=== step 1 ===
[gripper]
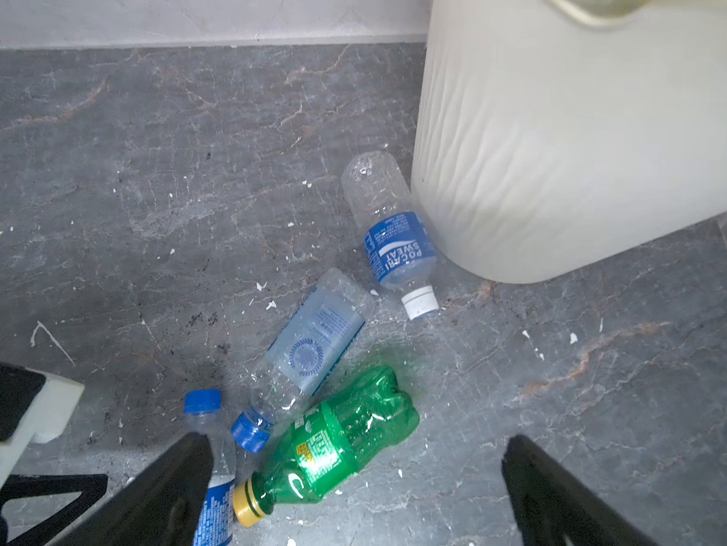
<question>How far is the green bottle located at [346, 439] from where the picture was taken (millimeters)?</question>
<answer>239</answer>
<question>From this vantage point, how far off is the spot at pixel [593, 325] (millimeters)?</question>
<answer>320</answer>
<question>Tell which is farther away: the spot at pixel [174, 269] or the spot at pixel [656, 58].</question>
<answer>spot at pixel [174, 269]</answer>
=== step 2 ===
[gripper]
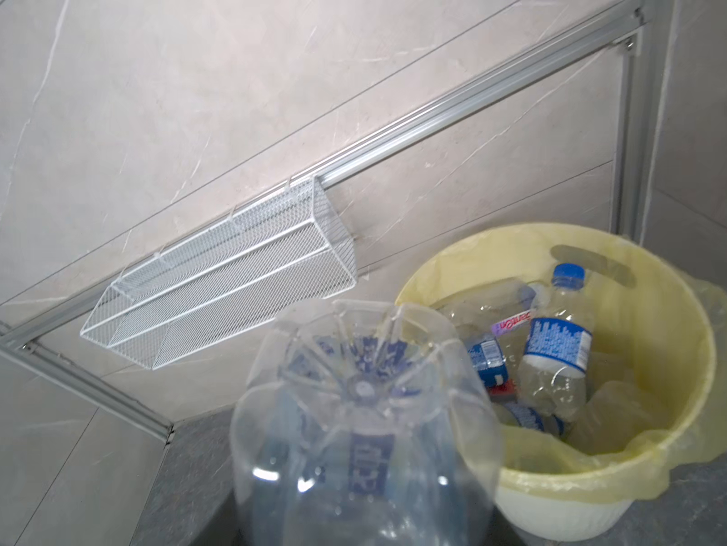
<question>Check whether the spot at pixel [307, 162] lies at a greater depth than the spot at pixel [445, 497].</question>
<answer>Yes.</answer>
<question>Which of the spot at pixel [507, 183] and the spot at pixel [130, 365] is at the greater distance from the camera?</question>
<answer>spot at pixel [130, 365]</answer>
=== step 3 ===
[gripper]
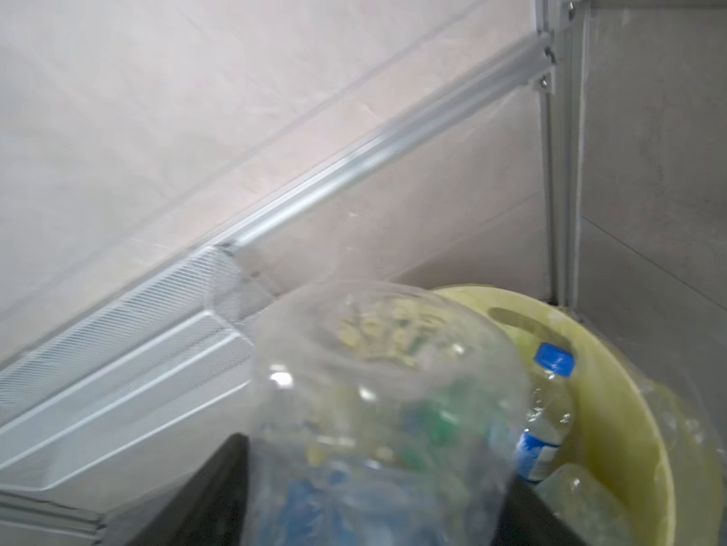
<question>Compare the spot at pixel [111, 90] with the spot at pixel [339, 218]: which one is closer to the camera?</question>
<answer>spot at pixel [111, 90]</answer>
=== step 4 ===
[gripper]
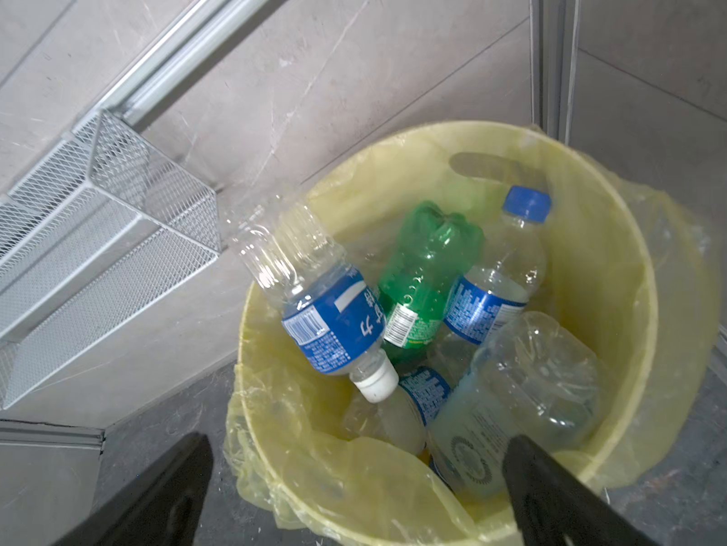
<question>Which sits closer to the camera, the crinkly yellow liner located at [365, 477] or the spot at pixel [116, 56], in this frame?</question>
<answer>crinkly yellow liner located at [365, 477]</answer>
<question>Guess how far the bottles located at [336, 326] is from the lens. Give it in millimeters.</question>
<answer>192</answer>
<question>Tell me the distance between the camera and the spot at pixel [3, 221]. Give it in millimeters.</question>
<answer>324</answer>
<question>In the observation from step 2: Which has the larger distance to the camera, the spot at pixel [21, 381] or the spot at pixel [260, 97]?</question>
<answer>spot at pixel [21, 381]</answer>
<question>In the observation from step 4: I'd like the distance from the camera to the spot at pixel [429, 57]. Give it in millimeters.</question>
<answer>360</answer>
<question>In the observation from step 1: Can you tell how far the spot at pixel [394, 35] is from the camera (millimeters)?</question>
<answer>434</answer>
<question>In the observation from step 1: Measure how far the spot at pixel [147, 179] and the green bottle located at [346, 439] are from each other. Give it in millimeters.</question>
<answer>368</answer>
